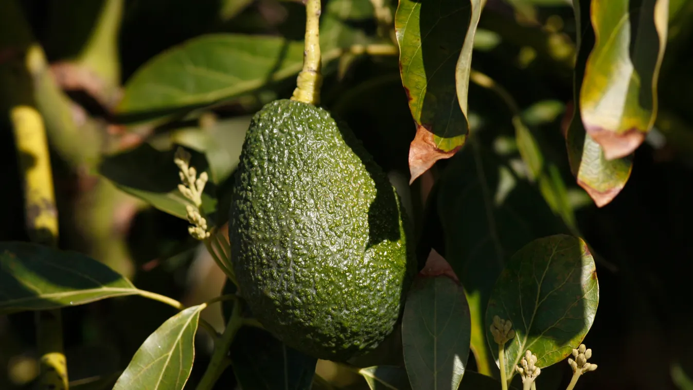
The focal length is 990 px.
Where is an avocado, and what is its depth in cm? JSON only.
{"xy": [318, 235], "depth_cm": 35.3}
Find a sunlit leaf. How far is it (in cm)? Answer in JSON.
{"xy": [207, 73], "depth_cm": 49.1}
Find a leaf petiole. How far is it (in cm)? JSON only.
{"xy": [161, 298], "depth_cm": 38.6}
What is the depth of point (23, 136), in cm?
47.5
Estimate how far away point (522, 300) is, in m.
0.36
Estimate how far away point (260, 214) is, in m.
0.36
